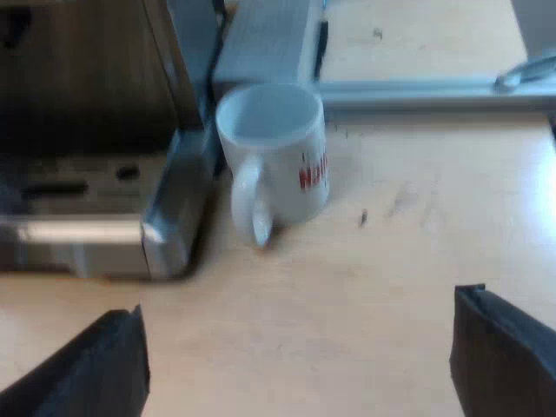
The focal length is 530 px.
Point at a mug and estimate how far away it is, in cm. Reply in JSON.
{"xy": [269, 123], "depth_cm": 44.4}
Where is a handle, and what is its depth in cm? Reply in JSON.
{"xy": [252, 216], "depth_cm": 37.8}
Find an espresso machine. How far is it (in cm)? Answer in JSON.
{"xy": [110, 151], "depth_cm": 44.9}
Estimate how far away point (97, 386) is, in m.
0.085
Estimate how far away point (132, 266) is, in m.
0.401
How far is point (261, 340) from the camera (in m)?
0.377
